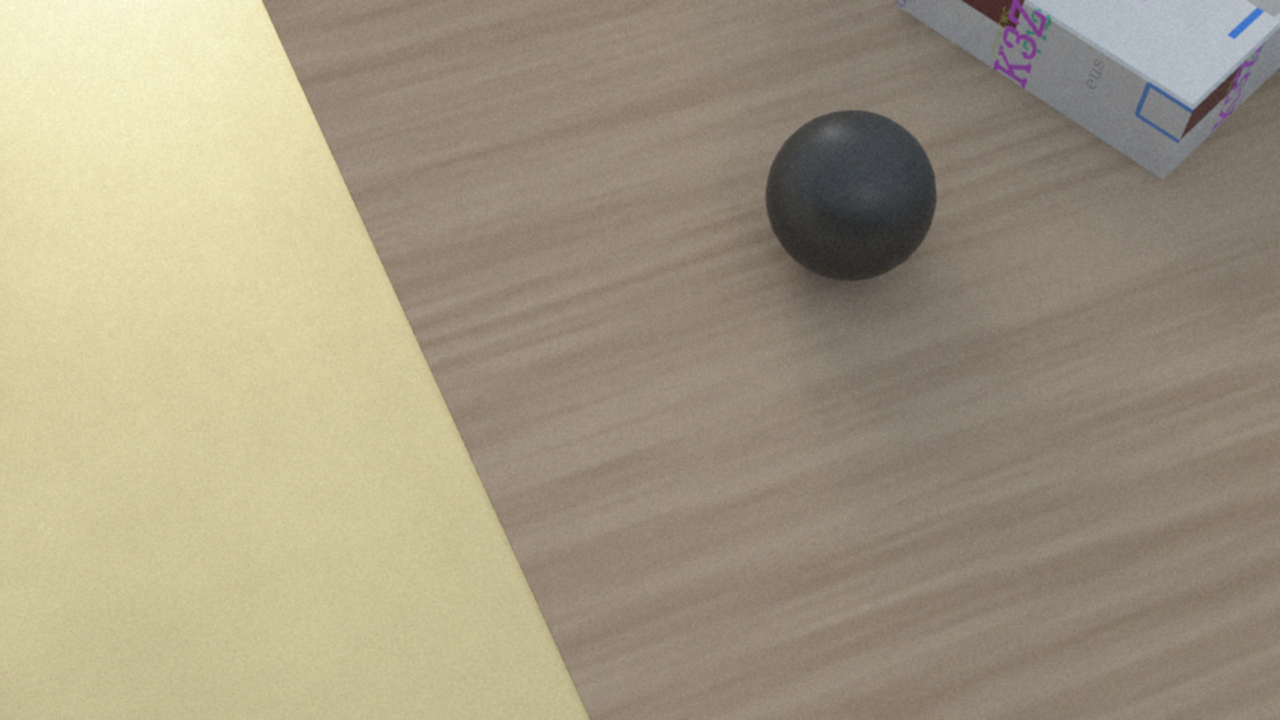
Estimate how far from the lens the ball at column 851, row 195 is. 433 millimetres
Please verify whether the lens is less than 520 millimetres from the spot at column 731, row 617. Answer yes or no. yes
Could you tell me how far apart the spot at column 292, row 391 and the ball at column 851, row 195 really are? 133 millimetres
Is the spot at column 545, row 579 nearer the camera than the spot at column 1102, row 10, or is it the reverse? the spot at column 545, row 579
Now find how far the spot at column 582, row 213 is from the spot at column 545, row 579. 102 millimetres
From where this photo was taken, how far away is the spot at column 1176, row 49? 477 millimetres
